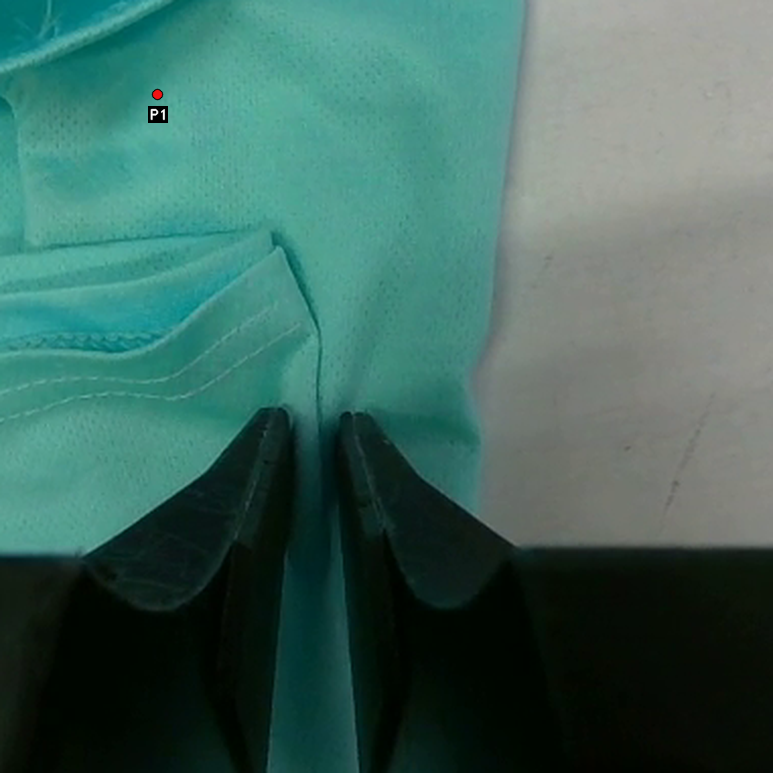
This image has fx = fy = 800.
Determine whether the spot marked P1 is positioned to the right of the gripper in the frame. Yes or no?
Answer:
No.
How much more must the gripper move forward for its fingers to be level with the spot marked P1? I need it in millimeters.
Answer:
48 mm.
